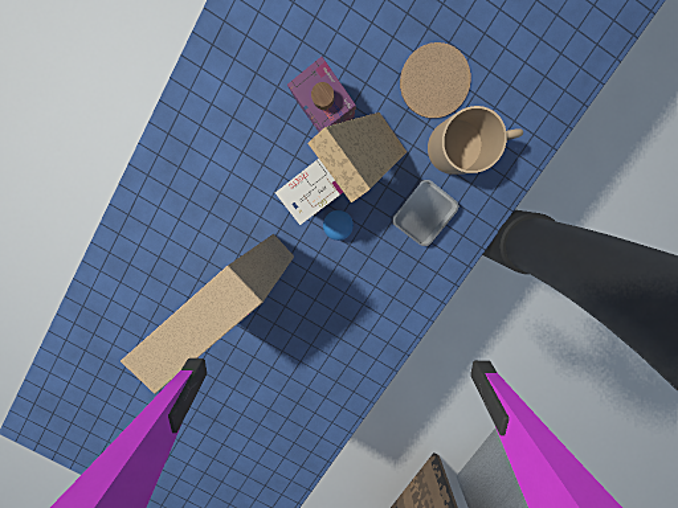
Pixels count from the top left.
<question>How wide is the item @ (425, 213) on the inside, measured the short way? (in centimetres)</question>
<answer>approx. 6.0 cm</answer>
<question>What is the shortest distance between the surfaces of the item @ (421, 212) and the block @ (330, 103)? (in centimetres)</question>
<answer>approx. 12.8 cm</answer>
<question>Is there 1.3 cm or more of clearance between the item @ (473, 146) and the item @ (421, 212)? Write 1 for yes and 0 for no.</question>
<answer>1</answer>
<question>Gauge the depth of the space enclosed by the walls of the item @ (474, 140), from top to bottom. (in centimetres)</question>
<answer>approx. 7.0 cm</answer>
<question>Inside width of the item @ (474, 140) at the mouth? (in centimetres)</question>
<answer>approx. 7.2 cm</answer>
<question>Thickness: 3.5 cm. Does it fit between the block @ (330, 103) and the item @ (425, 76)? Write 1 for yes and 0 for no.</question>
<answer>1</answer>
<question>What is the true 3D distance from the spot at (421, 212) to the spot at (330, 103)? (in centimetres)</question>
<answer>approx. 20.4 cm</answer>
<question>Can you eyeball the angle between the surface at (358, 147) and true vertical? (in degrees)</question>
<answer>approx. 23°</answer>
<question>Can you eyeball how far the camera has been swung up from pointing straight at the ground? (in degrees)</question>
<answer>approx. 11°</answer>
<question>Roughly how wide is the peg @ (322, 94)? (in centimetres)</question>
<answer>approx. 2.6 cm</answer>
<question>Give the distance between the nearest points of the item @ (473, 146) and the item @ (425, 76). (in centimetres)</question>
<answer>approx. 0.6 cm</answer>
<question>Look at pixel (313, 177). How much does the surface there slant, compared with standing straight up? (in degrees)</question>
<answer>approx. 90°</answer>
